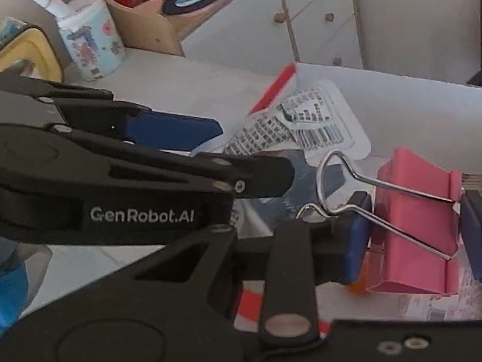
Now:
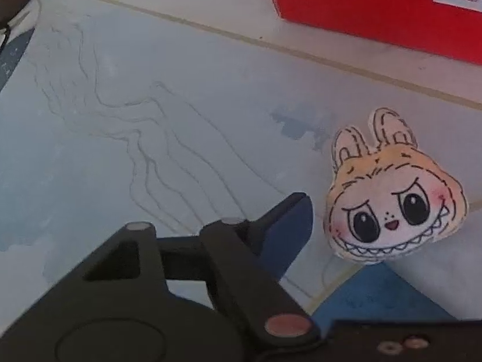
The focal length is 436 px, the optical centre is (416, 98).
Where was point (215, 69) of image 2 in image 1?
hidden
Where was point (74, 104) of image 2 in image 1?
hidden
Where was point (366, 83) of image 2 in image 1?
out of view
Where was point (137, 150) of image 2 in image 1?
out of view
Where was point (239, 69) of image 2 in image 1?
hidden
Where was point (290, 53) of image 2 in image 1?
hidden
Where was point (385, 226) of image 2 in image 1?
out of view
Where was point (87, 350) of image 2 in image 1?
on the gripper
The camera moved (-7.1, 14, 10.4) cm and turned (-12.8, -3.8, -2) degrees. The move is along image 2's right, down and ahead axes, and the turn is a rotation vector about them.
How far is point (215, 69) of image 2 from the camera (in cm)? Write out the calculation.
Same point in image 1: hidden, so can't triangulate
Depth: about 22.9 cm
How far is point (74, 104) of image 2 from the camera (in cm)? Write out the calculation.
Same point in image 1: hidden, so can't triangulate
Depth: about 22.5 cm
